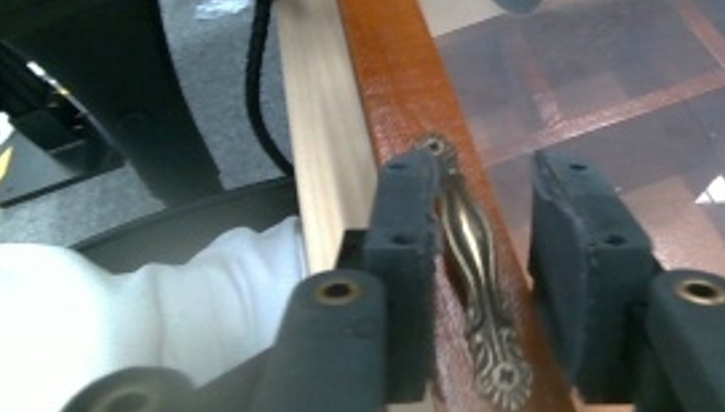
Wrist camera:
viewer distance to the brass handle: 9 cm
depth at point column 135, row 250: 49 cm
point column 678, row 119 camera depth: 16 cm
